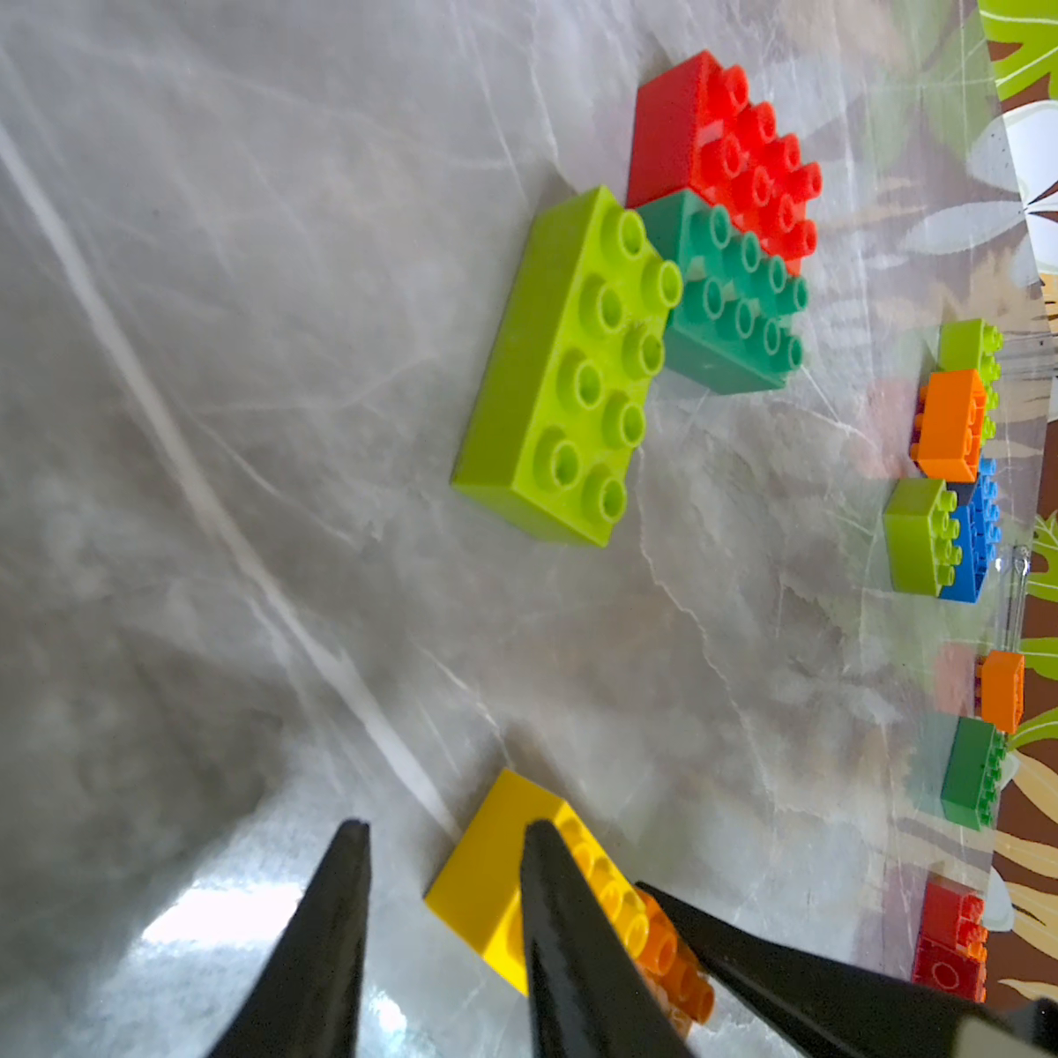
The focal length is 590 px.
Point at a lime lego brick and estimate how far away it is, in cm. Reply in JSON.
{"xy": [556, 428], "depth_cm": 11.7}
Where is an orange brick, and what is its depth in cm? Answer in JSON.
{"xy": [956, 398], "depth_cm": 31.3}
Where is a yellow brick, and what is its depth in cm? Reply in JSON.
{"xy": [474, 894], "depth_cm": 12.1}
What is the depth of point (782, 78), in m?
0.21
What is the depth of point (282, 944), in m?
0.07
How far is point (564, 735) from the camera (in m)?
0.15
